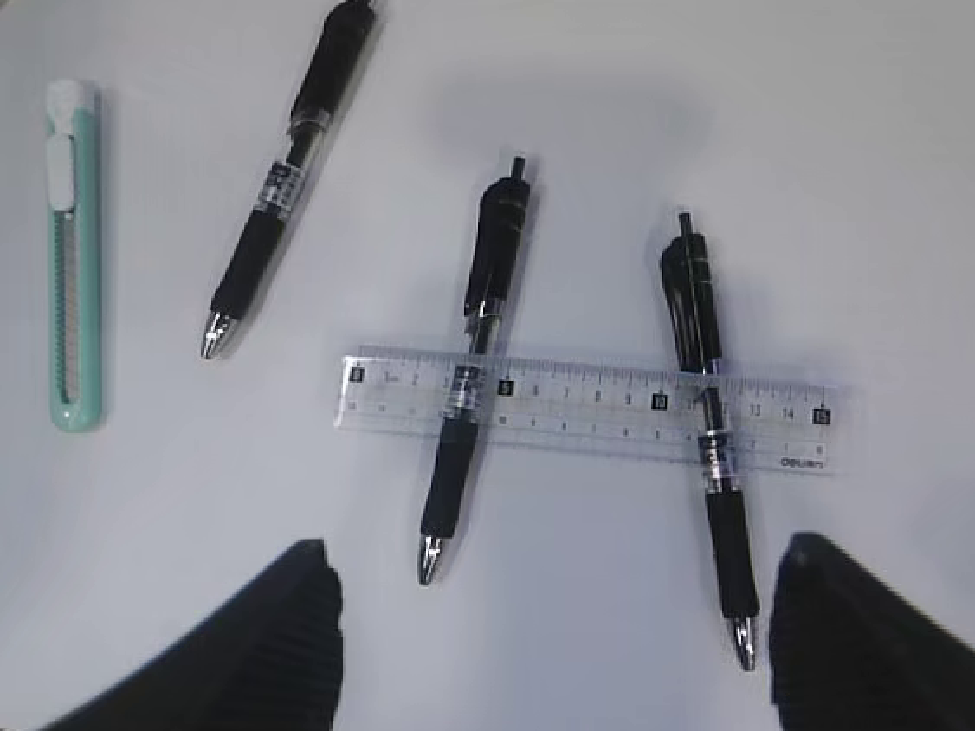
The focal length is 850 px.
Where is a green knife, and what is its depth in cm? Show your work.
Position in the image: (75, 250)
Endpoints: (73, 82), (76, 432)
Span in pixels = √((76 − 73)² + (432 − 82)²) = 350 px
Actual span ≈ 12.7 cm
Distance from the camera = focal length × actual span ÷ span in pixels = 850 × 12.7 ÷ 350 = 30.8 cm
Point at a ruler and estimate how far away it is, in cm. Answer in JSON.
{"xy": [591, 411], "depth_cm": 27.2}
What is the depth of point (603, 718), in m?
0.265
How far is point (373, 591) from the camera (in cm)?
27.9
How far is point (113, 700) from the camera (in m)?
0.078
